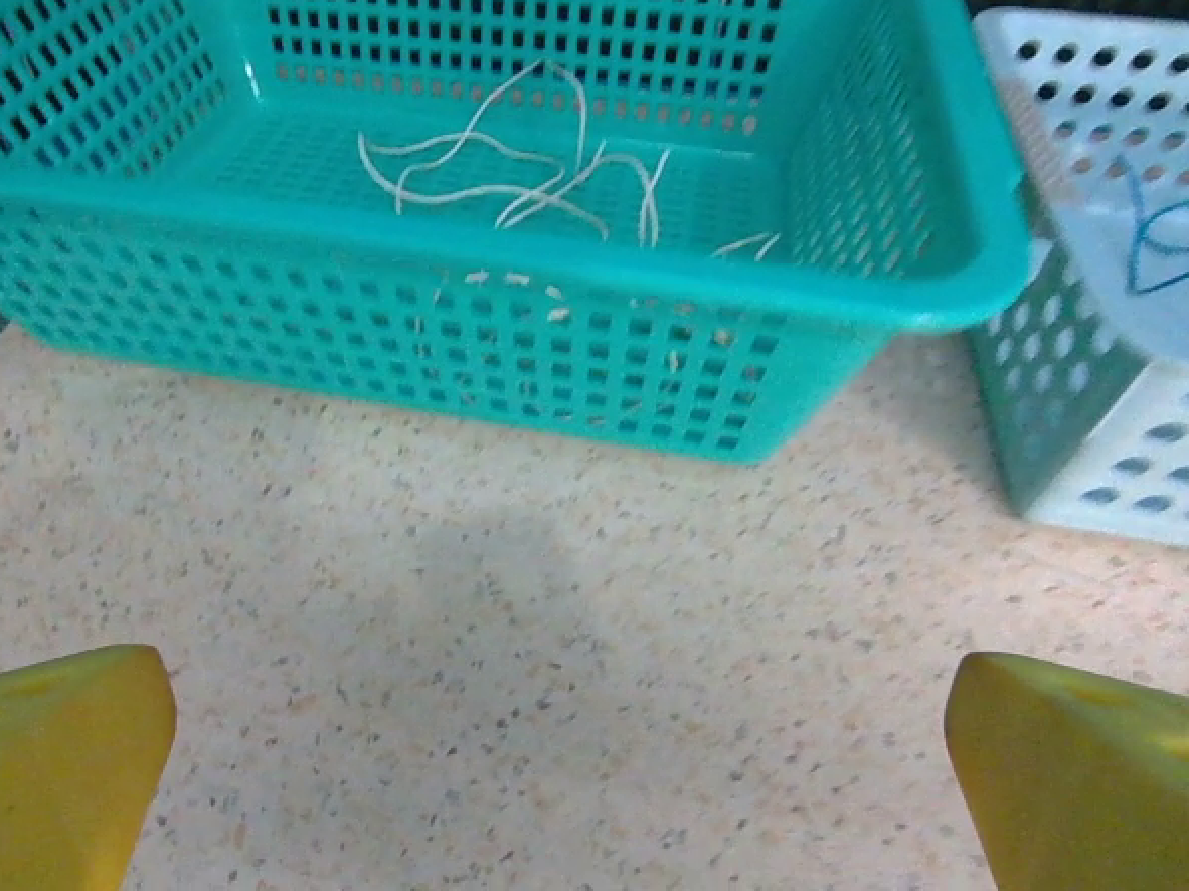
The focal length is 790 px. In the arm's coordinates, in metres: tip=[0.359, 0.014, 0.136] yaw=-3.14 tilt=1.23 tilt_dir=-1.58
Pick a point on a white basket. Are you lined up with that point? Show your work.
White basket: at (1083, 367)
Spot straight below the gripper: below the picture
Offset right in the picture ≈ 0.149 m
Offset up in the picture ≈ 0.121 m
Picture right, in the arm's axes = (cos(yaw), sin(yaw)) = (cos(-3.14), sin(-3.14)) = (-1.000, -0.002)
Picture up, in the arm's axes = (-sin(yaw), cos(yaw)) = (0.002, -1.000)
Move = offset right × picture right + offset up × picture up = 0.149 × (-1.000, -0.002) + 0.121 × (0.002, -1.000) = (-0.149, -0.121) m
Goal = tip + move = (0.359, 0.014) + (-0.149, -0.121) = (0.210, -0.107) m
Distance to move = √((-0.149)² + (-0.121)²) = 0.192 m
Lined up (within 0.02 m)? 0.192 ≥ 0.02, so no
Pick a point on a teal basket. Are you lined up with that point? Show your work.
Teal basket: at (135, 105)
Spot straight below the gripper: below the picture
Offset right in the picture ≈ -0.187 m
Offset up in the picture ≈ 0.294 m
Picture right, in the arm's axes = (cos(yaw), sin(yaw)) = (cos(-3.14), sin(-3.14)) = (-1.000, -0.002)
Picture up, in the arm's axes = (-sin(yaw), cos(yaw)) = (0.002, -1.000)
Move = offset right × picture right + offset up × picture up = -0.187 × (-1.000, -0.002) + 0.294 × (0.002, -1.000) = (0.188, -0.294) m
Goal = tip + move = (0.359, 0.014) + (0.188, -0.294) = (0.547, -0.280) m
Distance to move = √(0.188² + (-0.294)²) = 0.349 m
Lined up (within 0.02 m)? 0.349 ≥ 0.02, so no
